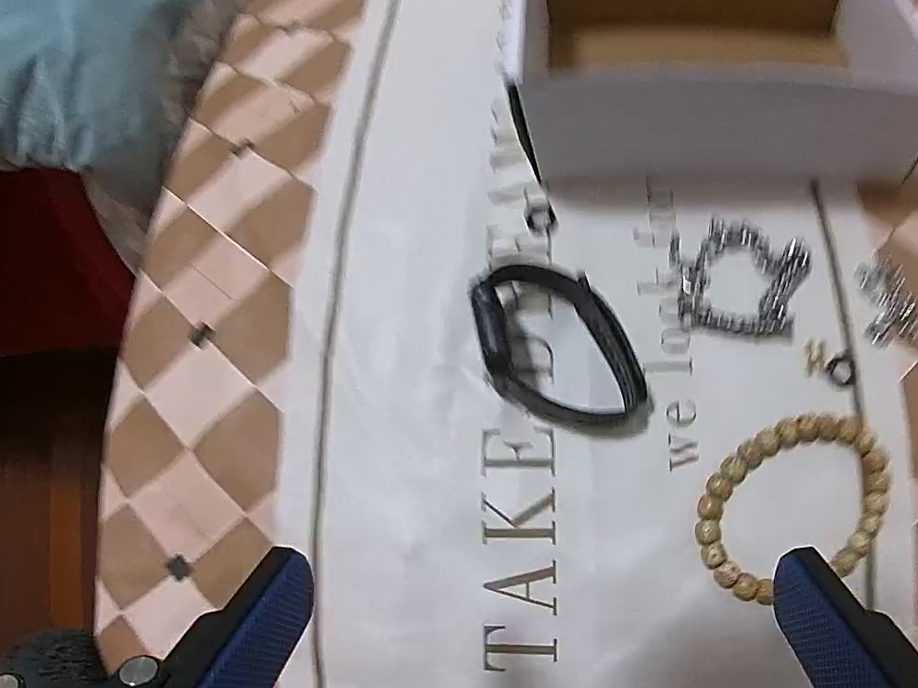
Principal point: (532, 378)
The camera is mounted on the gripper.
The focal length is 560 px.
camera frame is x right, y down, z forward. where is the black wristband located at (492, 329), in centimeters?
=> [-1.6, -2.0, 19.8]
